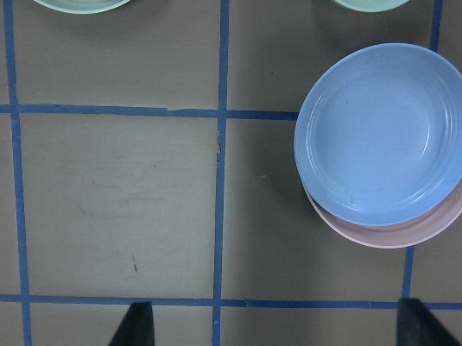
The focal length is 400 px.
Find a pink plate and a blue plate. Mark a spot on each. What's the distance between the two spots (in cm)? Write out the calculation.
Pink plate: pixel (403, 235), depth ≈ 48.1 cm
Blue plate: pixel (386, 129), depth ≈ 47.5 cm
Difference across the image ≈ 12.9 cm
Depth difference = 48.1 − 47.5 = 0.6 cm
Straight-line distance = √(difference across the image² + depth difference²) = √(12.9² + 0.6²) = 12.9 cm
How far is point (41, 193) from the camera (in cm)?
49.1
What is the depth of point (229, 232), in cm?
50.3
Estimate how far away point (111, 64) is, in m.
0.466
